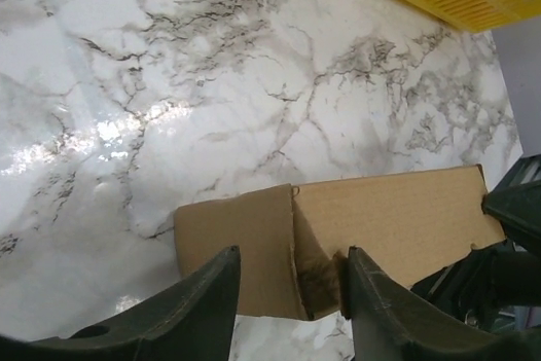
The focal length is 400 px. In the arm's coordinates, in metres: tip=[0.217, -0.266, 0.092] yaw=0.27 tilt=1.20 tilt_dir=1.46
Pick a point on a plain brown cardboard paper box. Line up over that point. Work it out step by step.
Plain brown cardboard paper box: pixel (416, 221)
Going straight down, the gripper lands at: (290, 257)
Error right in the image ≈ 0.077 m
Error up in the image ≈ 0.020 m
Image right, in the arm's axes = (cos(yaw), sin(yaw)) = (cos(0.27), sin(0.27)) = (0.964, 0.267)
Image up, in the arm's axes = (-sin(yaw), cos(yaw)) = (-0.267, 0.964)
Move = error right * image right + error up * image up = 0.077 * (0.964, 0.267) + 0.020 * (-0.267, 0.964) = (0.069, 0.040) m
Goal = tip + move = (0.217, -0.266) + (0.069, 0.040) = (0.286, -0.226) m
Distance to move = sqrt(0.069^2 + 0.040^2) = 0.080 m
Lined up already (within 0.02 m)? 0.080 >= 0.02, so no
